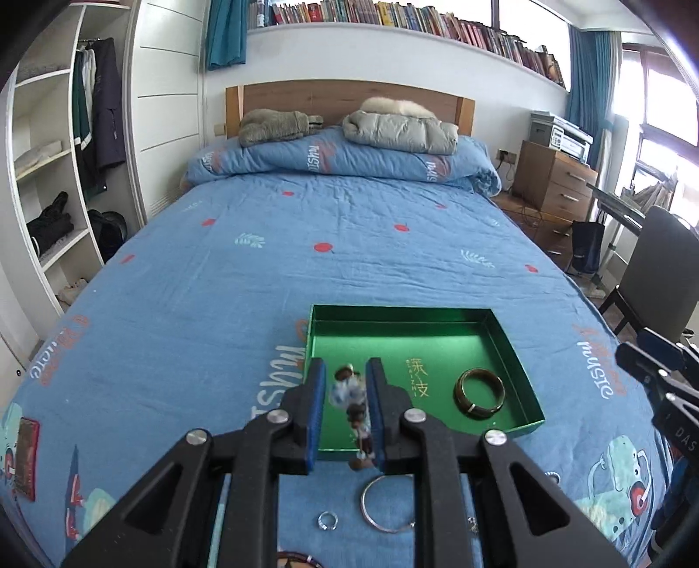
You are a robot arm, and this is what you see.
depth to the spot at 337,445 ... 0.259 metres.
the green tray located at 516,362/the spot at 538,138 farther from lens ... The spot at 538,138.
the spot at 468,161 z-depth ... 1.098 metres.
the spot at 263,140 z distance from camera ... 1.056 metres.
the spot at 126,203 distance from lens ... 0.992 metres.
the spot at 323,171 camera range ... 1.116 metres.
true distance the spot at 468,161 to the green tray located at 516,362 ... 1.135 metres.
